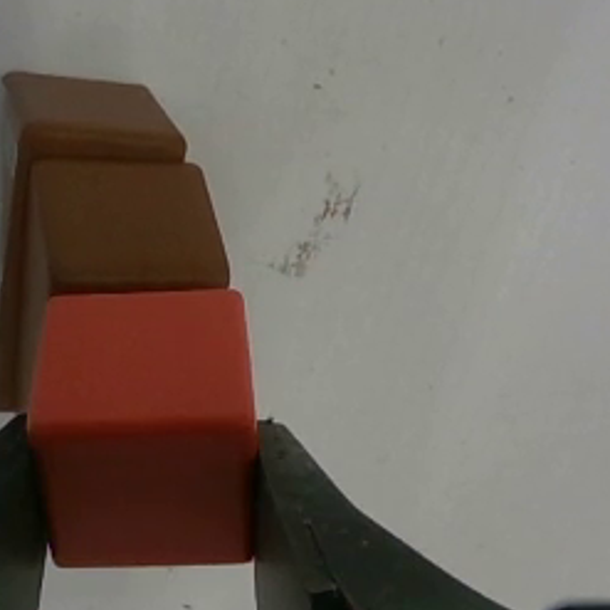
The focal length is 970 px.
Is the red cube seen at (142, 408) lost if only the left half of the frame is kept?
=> no
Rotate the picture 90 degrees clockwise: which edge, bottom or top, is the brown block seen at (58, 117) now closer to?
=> top
